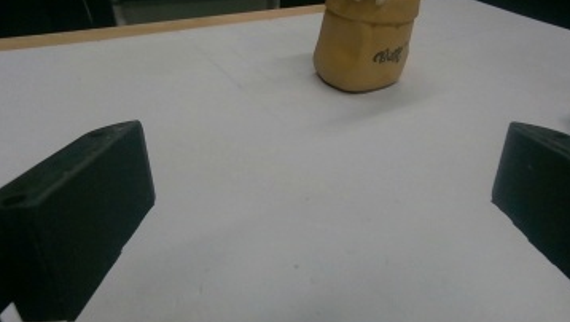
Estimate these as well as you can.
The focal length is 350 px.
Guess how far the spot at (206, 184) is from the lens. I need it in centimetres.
19.8 cm.
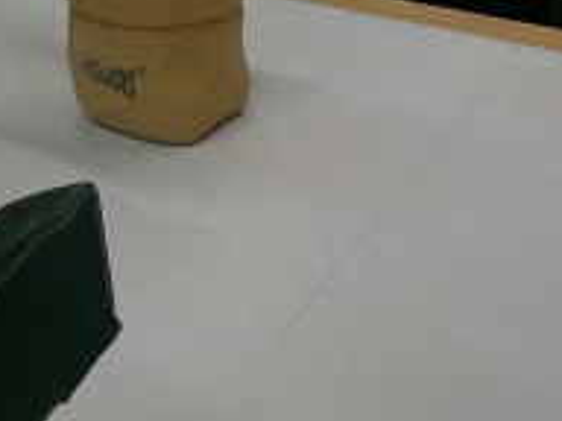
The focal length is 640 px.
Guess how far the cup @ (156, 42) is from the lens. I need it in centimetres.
27.5 cm.
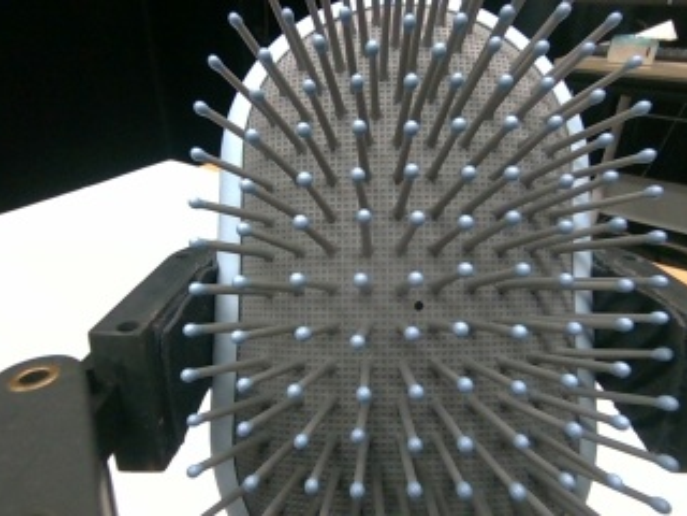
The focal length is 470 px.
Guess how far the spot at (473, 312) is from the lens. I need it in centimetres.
8.3 cm.
